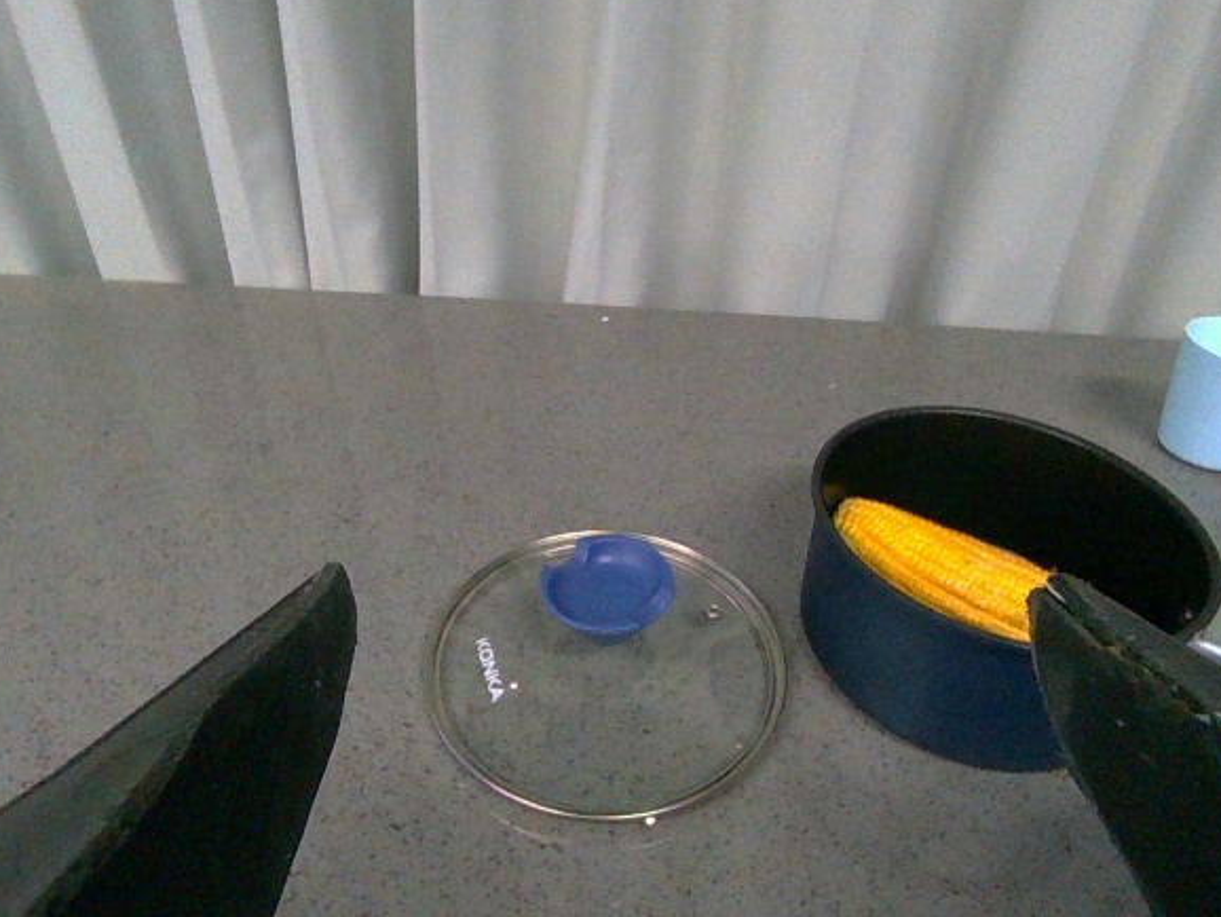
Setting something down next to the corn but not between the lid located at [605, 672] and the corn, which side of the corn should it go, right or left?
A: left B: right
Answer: B
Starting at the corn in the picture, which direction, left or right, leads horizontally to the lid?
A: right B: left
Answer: B
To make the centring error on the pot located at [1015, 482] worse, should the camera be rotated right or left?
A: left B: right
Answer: A
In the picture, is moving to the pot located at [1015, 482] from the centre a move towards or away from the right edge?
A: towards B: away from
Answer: A
